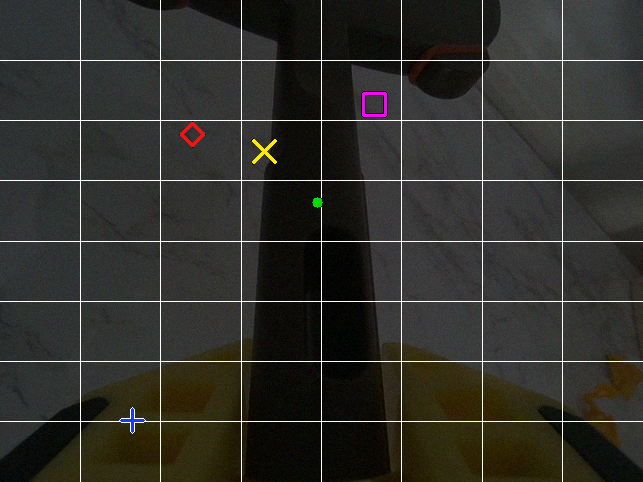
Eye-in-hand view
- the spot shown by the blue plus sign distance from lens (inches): 2.4
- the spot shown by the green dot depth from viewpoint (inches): 3.1
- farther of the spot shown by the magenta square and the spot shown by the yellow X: spot shown by the magenta square
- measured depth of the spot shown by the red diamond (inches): 9.6
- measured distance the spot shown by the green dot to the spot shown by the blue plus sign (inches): 1.9
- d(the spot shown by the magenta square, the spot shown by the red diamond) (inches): 7.6
